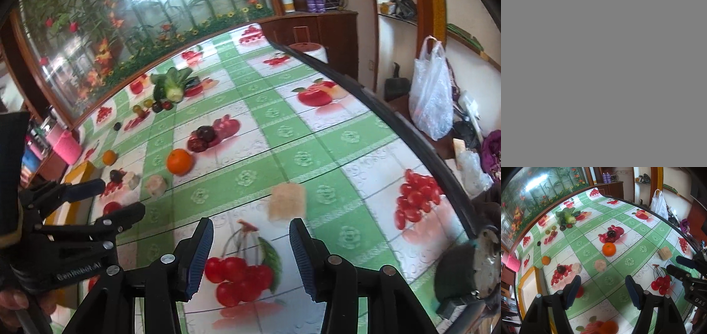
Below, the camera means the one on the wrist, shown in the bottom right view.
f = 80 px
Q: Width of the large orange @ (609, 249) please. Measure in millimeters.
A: 35 millimeters
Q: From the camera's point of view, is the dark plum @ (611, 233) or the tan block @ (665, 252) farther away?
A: the dark plum
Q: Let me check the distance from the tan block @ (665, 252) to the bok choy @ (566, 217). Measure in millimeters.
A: 381 millimeters
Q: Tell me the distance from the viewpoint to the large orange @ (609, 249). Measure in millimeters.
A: 186 millimeters
